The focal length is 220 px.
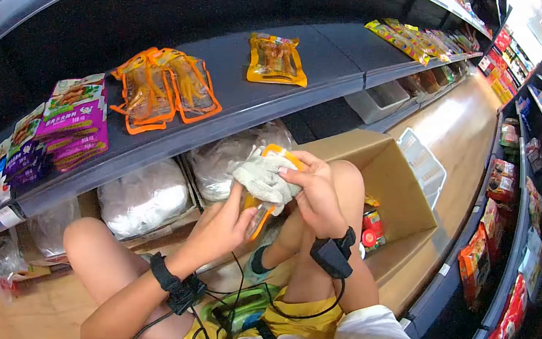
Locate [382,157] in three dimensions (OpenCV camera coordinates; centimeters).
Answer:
(36.3, -3.1, 66.4)

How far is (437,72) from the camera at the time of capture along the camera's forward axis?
1.157 m

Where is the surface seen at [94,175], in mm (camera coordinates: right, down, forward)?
(-328, 19, 324)

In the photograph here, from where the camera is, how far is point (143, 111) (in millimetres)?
315

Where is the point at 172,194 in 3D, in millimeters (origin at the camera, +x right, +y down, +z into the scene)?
(-229, 62, 489)

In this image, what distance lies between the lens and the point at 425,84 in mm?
1151

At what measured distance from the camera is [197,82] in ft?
1.262

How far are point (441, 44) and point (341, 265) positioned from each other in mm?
1368

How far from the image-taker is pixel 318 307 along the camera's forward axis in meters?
0.352

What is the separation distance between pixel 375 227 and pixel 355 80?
536 millimetres

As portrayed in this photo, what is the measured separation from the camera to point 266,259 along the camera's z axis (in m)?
0.609

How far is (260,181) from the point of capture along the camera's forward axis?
0.304 m

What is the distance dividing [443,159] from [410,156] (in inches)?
13.69

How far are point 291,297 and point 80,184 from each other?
1.576 ft

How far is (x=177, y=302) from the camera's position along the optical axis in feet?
0.855

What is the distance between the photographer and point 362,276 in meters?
0.327

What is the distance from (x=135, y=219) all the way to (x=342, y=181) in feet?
1.523
